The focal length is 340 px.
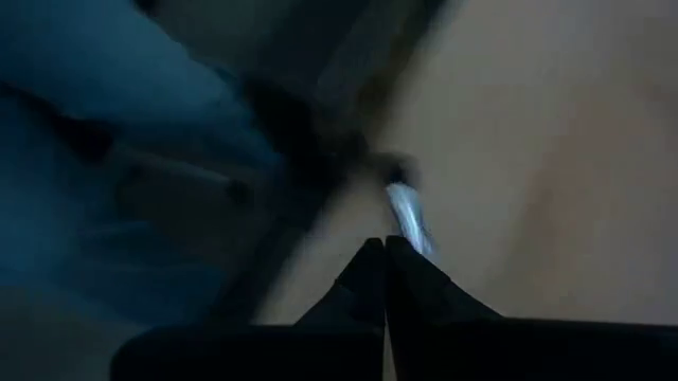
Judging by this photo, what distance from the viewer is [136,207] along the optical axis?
0.395 ft

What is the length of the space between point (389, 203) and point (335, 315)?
0.199ft

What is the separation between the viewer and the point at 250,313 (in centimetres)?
10.8

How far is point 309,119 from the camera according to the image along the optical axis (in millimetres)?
82

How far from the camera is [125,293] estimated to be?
0.370 ft

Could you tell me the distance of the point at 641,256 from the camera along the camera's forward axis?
10.6 centimetres

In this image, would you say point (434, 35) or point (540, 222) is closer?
point (540, 222)

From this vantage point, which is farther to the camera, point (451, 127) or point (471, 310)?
point (451, 127)

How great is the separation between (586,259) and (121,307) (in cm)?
15.0

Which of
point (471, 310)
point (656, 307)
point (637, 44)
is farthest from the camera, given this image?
point (637, 44)

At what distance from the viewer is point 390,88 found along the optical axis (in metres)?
0.130

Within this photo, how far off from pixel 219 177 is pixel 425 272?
7.8cm

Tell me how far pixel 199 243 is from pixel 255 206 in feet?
0.074

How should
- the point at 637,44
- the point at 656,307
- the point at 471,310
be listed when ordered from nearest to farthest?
the point at 471,310 < the point at 656,307 < the point at 637,44

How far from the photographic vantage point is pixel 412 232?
4.42 inches

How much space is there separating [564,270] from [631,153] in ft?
0.159

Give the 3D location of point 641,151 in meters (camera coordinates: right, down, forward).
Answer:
(0.102, -0.014, 0.116)

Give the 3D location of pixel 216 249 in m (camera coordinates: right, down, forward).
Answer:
(-0.041, 0.019, 0.113)

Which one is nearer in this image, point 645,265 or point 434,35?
point 645,265

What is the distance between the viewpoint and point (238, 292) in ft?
0.358

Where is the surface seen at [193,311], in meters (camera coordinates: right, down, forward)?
(-0.047, 0.037, 0.107)

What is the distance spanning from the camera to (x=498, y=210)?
11.4 centimetres

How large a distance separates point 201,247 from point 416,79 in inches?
3.86
